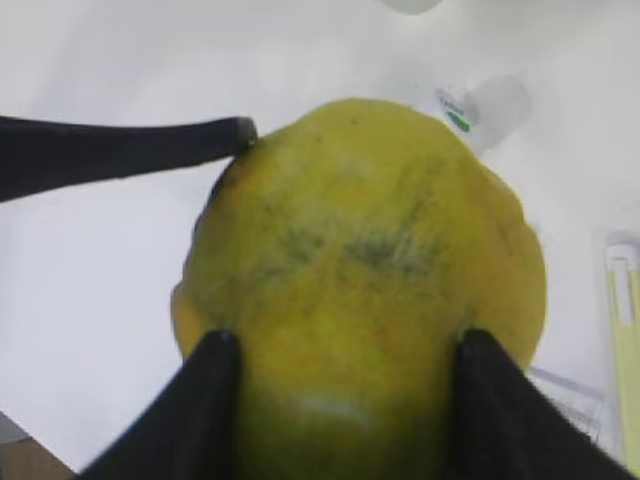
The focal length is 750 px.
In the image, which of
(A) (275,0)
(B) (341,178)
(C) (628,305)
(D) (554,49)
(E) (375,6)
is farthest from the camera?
(A) (275,0)

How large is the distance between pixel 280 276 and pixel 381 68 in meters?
0.346

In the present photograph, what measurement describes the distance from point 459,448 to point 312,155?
5.1 cm

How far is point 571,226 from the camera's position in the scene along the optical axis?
37.2 cm

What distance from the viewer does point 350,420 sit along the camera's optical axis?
0.323 feet

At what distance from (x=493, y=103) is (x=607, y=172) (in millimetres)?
71

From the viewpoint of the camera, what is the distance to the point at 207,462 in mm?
90

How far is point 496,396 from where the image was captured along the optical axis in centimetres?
9.3

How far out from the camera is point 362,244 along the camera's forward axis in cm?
11.3

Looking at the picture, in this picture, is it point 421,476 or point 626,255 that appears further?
point 626,255

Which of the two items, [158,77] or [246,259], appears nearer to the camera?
[246,259]

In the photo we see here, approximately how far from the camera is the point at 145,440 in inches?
3.42

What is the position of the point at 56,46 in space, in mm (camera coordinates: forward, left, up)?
(637, 222, 163)

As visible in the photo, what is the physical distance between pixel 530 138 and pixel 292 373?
313mm

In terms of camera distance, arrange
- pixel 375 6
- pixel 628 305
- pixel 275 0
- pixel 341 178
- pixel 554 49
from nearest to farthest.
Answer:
pixel 341 178 < pixel 628 305 < pixel 554 49 < pixel 375 6 < pixel 275 0

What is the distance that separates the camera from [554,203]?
1.237ft

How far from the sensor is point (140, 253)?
57.2 centimetres

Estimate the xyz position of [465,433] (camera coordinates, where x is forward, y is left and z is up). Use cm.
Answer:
(10.1, -1.9, -2.6)

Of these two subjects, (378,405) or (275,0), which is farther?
(275,0)

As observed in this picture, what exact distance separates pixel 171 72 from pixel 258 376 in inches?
18.87

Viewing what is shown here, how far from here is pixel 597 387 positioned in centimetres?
36.6

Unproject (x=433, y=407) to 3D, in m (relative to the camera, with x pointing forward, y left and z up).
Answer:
(0.104, -0.016, -0.023)

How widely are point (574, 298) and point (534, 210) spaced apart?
4.8 centimetres
